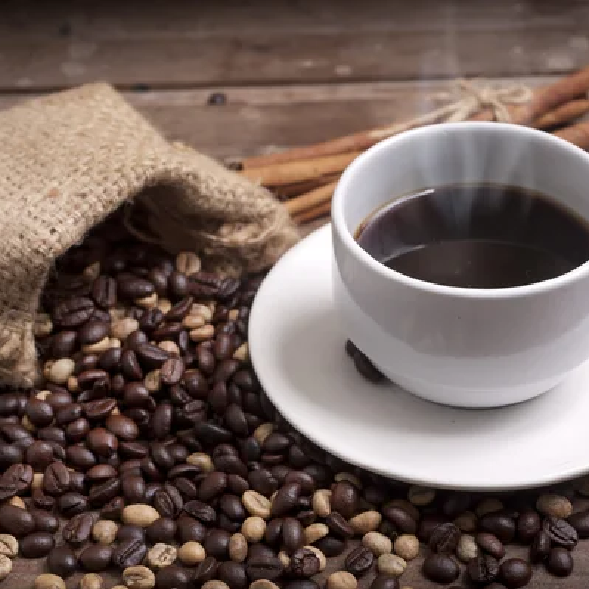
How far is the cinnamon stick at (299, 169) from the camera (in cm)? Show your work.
Edge pixels: (240, 173), (358, 154)
Real size ~ 4.7 cm
Size in pixels = sqrt((358 - 240)**2 + (173 - 154)**2) = 120 px
Focal length ~ 1790 px
Distance = focal length * real size / size in pixels = 1790 * 4.7 / 120 = 70.1 cm
